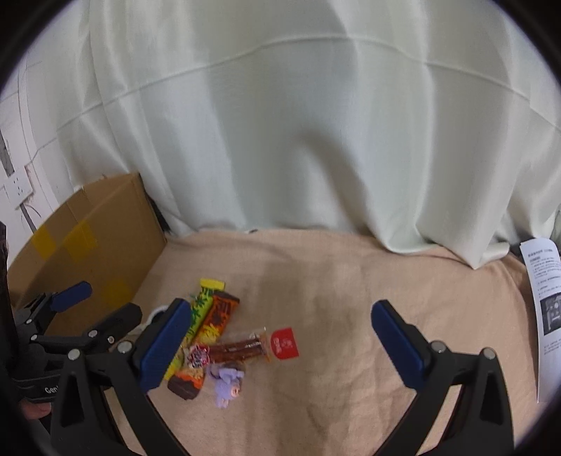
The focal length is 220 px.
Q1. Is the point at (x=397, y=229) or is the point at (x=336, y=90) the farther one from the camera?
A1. point at (x=397, y=229)

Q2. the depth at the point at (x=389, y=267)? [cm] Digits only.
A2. 28.3

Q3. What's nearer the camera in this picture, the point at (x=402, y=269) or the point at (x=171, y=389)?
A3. point at (x=171, y=389)

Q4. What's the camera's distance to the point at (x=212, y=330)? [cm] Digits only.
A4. 22.3

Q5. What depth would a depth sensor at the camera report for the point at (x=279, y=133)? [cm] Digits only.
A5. 22.6

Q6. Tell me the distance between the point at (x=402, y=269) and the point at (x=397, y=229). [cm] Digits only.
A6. 5.9

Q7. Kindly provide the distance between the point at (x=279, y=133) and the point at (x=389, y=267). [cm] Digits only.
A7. 23.5

